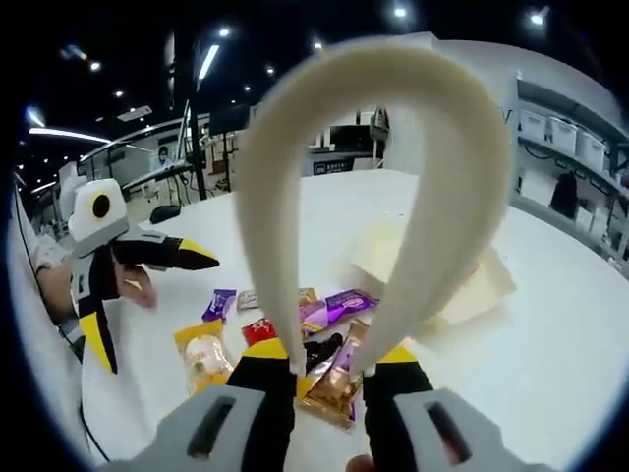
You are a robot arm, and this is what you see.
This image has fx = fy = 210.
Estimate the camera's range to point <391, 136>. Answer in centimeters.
About 232cm.
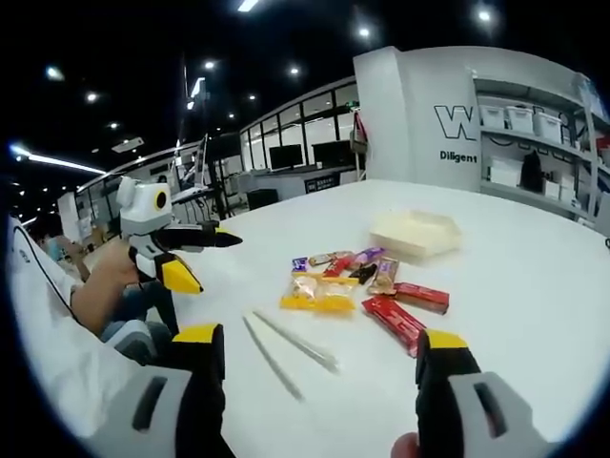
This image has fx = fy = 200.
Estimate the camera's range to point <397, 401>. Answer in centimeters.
About 12cm.
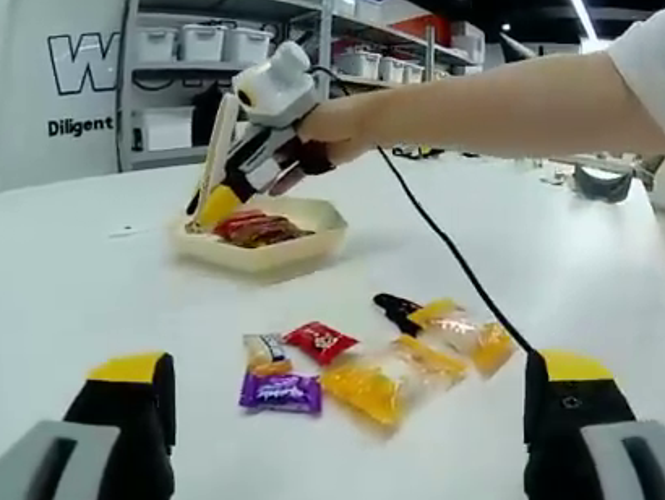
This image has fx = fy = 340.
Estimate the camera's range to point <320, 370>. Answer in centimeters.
About 20cm.
